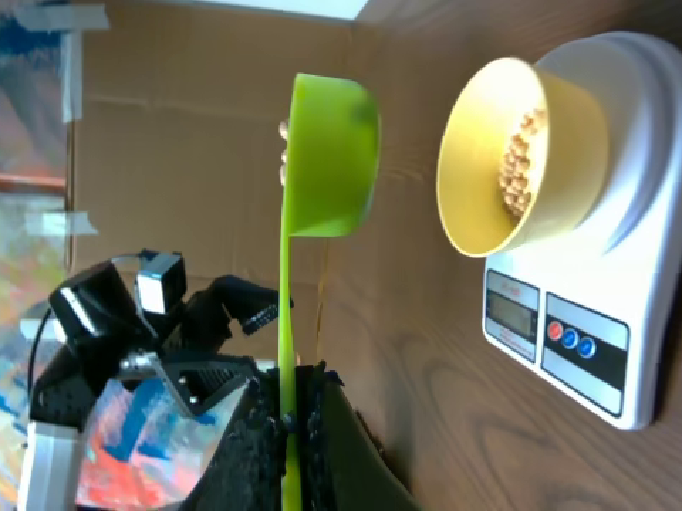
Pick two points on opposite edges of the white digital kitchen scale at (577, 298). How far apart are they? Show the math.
True size ~ 21.3 cm
Opposite edges: (558, 387), (633, 33)
Apparent size = sqrt((633 - 558)**2 + (387 - 33)**2) = 362 px
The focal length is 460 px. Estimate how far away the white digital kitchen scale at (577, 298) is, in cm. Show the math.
Distance = focal length * true size / apparent size = 460 * 21.3 / 362 = 27.1 cm
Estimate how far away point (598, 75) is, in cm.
24.8
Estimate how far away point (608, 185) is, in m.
0.241
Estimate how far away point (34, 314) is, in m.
1.087
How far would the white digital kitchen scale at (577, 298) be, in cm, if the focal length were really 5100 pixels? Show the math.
Distance = focal length * true size / apparent size = 5100 * 21.3 / 362 = 300.1 cm
